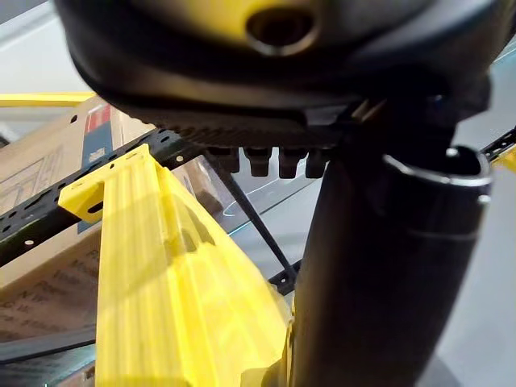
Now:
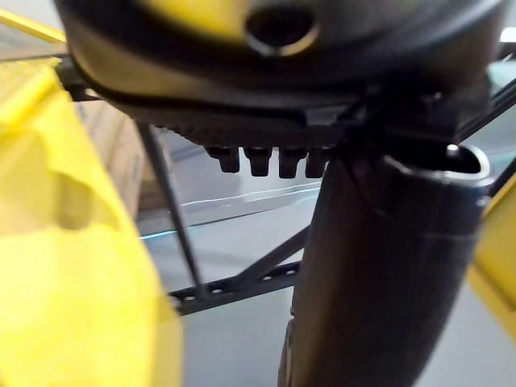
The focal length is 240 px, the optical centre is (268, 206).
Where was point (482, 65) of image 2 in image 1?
on the gripper
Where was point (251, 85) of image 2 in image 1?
on the gripper
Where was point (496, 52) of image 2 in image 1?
on the gripper
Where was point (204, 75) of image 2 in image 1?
on the gripper
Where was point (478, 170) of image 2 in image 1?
on the gripper
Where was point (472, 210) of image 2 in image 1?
on the gripper
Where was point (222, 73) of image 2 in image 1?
on the gripper
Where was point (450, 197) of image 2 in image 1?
on the gripper
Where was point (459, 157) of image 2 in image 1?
on the gripper
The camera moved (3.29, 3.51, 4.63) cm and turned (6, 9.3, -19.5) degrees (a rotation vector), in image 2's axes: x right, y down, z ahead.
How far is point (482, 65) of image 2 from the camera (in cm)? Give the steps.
Match in image 1: it moves with the camera, so can't triangulate
Depth ≈ 4.7 cm
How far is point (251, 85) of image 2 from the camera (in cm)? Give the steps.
Match in image 1: it moves with the camera, so can't triangulate
Depth ≈ 4.9 cm
